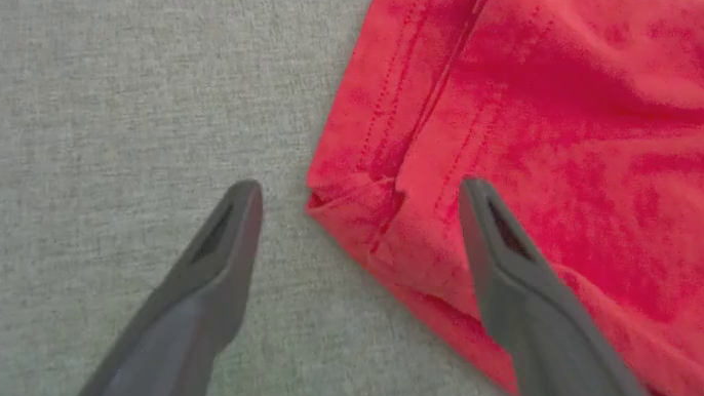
### Along the viewing direction, how far away is the spot at <127, 1>?
Roughly 15.3 cm from the viewpoint.

### Along the viewing direction, how far away is the spot at <64, 246>?
Roughly 12.7 cm from the viewpoint.

### Along the viewing direction, how far away is the spot at <151, 147>?
Roughly 13.8 cm from the viewpoint.

### Along the viewing direction, how far away is the spot at <424, 175>?
Roughly 13.9 cm from the viewpoint.

### Along the viewing direction, how far away is the spot at <337, 358>?
Roughly 12.7 cm from the viewpoint.

### Along the viewing direction, how far away is the spot at <36, 385>?
Roughly 11.7 cm from the viewpoint.

